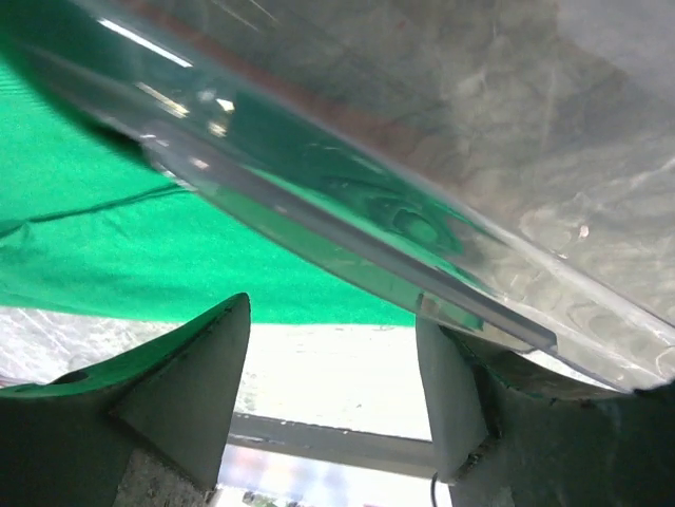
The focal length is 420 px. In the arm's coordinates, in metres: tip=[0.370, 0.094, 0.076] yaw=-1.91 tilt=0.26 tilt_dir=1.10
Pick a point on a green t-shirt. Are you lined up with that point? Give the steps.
Green t-shirt: pixel (85, 211)
Going straight down, the gripper lands at: (365, 205)
Gap right in the picture ≈ -0.178 m
Gap up in the picture ≈ -0.050 m
Picture right, in the arm's axes = (cos(yaw), sin(yaw)) = (cos(-1.91), sin(-1.91)) = (-0.333, -0.943)
Picture up, in the arm's axes = (-sin(yaw), cos(yaw)) = (0.943, -0.333)
Move = gap right * picture right + gap up * picture up = -0.178 * (-0.333, -0.943) + (-0.050) * (0.943, -0.333) = (0.012, 0.185) m
Goal = tip + move = (0.370, 0.094) + (0.012, 0.185) = (0.382, 0.279) m
Distance to move = sqrt(0.012^2 + 0.185^2) = 0.185 m
Lined up (within 0.02 m)? 0.185 >= 0.02, so no
